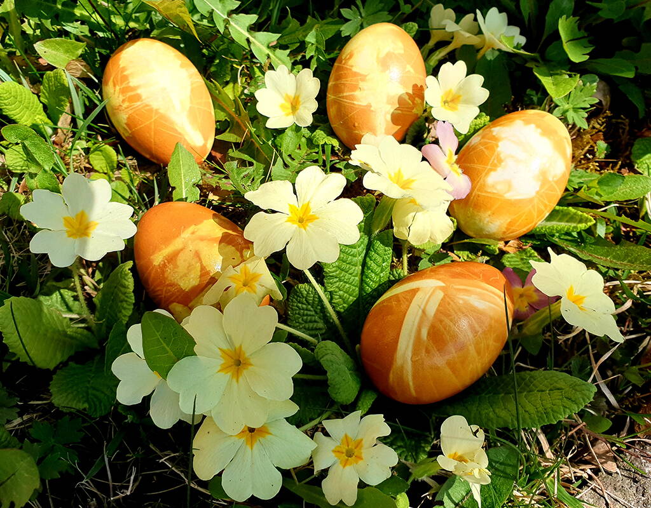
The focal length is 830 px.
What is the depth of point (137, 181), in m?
0.345
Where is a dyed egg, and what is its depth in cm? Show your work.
Location: (437, 331)
Opposite edges: (373, 382), (503, 277)
Size in the image = √((503 - 373)² + (382 - 277)²) = 167 px
True size ≈ 5.4 cm
Distance = focal length × true size / size in the image = 830 × 5.4 / 167 = 26.8 cm
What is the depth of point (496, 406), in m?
0.275
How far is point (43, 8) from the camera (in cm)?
35.3
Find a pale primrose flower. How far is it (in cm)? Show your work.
Location: (235, 365)
Opposite edges: (223, 431), (245, 293)
Size in the image = √((245 - 223)² + (431 - 293)²) = 140 px
True size ≈ 4.0 cm
Distance = focal length × true size / size in the image = 830 × 4.0 / 140 = 23.7 cm
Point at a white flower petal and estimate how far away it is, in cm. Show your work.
Location: (213, 449)
Opposite edges: (202, 479), (219, 429)
Size in the image = √((219 - 202)² + (479 - 429)²) = 53 px
True size ≈ 1.6 cm
Distance = focal length × true size / size in the image = 830 × 1.6 / 53 = 25.1 cm
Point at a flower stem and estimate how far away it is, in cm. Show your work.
Location: (330, 312)
Opposite edges: (306, 270), (355, 355)
Size in the image = √((355 - 306)² + (355 - 270)²) = 98 px
True size ≈ 3.4 cm
Distance = focal length × true size / size in the image = 830 × 3.4 / 98 = 28.8 cm
